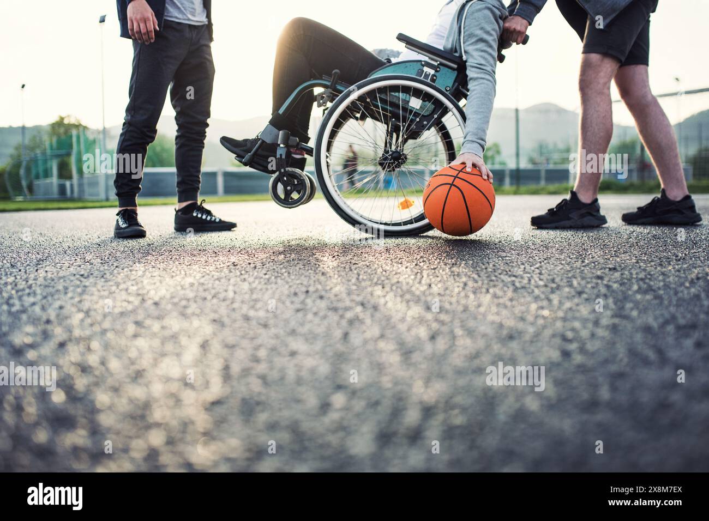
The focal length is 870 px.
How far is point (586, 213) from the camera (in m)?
3.438
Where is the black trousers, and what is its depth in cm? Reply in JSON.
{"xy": [149, 101], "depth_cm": 326.3}
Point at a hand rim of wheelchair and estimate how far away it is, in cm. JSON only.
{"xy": [322, 152], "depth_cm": 301.7}
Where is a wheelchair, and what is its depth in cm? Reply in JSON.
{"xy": [380, 137], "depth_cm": 306.7}
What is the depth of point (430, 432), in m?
1.595
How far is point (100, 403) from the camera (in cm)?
166.7
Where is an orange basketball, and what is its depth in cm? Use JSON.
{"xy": [458, 200], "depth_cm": 283.1}
